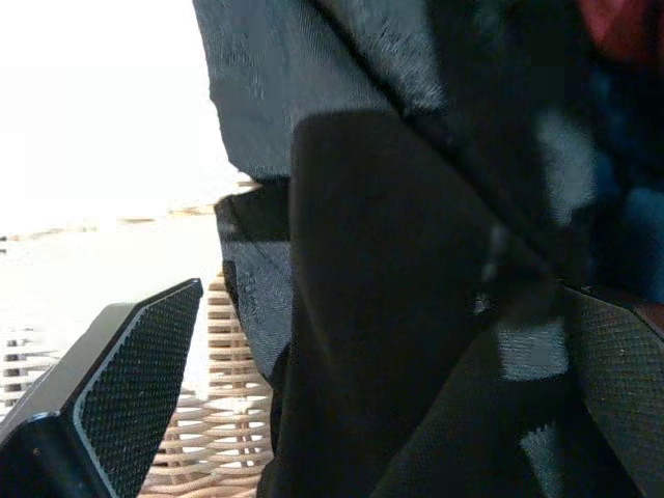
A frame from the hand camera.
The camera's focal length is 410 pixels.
- What's the z-distance of the spot at column 507, row 303 from the camera? Give it in inches.
- About 4.0 inches
- What's the z-distance of the spot at column 304, row 411 from the camera? Give it in inches.
- About 4.8 inches
- What's the z-distance of the spot at column 494, row 162 from the camera? Give it in inches.
- About 4.3 inches
- What's the z-distance of the spot at column 531, row 244 from the camera? Give it in inches.
- About 4.2 inches
- What's the z-distance of the spot at column 454, row 97 from the camera? Give it in inches.
- About 4.4 inches
- What's the z-distance of the spot at column 421, row 150 from the camera? Give it in inches.
- About 4.4 inches
- What's the depth to the spot at column 102, row 470? Give it in inches.
- About 2.6 inches
